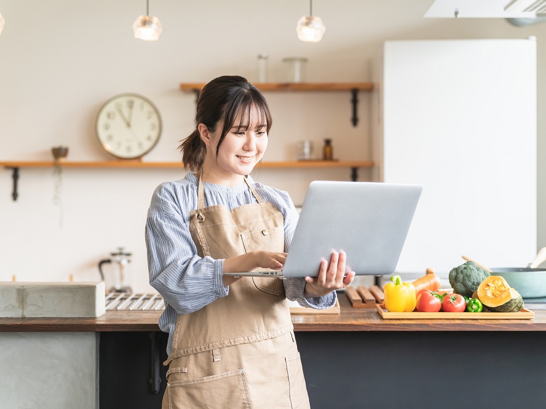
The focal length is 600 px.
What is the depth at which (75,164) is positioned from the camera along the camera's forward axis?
3709 millimetres

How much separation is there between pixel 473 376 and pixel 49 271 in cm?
281

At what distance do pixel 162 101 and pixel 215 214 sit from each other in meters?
2.46

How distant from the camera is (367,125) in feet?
12.5

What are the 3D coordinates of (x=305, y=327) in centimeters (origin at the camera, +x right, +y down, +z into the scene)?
(10, 38, 184)

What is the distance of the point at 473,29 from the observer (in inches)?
146

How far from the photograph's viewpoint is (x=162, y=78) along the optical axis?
12.4 feet

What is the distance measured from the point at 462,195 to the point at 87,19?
2.54 metres

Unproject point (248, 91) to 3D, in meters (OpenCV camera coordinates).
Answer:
(-0.06, -0.28, 1.48)

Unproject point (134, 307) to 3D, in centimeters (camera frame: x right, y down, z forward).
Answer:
(-50, 37, 214)

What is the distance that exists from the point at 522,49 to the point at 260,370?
2552 millimetres

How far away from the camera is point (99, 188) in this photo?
3.84 metres

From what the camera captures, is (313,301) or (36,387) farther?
(36,387)

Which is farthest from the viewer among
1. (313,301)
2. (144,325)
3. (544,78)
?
(544,78)

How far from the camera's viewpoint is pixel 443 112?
3.25 metres

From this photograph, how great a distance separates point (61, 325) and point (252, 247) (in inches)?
29.9

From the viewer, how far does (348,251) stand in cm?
136

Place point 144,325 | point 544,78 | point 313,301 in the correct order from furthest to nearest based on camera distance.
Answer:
point 544,78
point 144,325
point 313,301

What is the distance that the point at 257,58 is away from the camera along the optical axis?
3733mm

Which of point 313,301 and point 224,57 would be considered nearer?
point 313,301

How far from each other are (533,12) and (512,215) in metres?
1.28

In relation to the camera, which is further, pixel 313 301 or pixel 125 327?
pixel 125 327

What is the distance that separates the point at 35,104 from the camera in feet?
12.5
